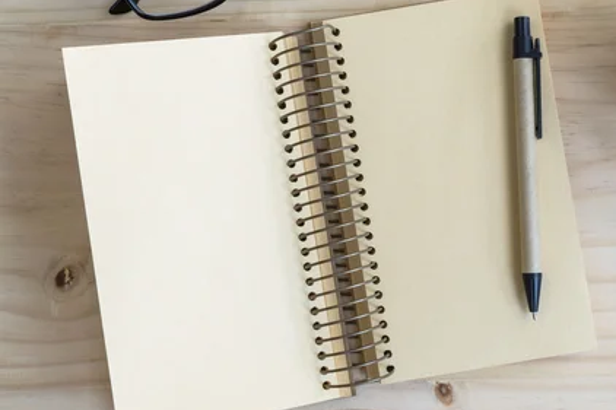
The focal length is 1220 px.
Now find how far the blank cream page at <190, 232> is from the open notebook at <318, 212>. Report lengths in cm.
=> approximately 6.0 cm
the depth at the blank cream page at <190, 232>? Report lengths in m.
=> approximately 0.561 m
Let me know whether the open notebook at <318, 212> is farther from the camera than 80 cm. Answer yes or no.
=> no
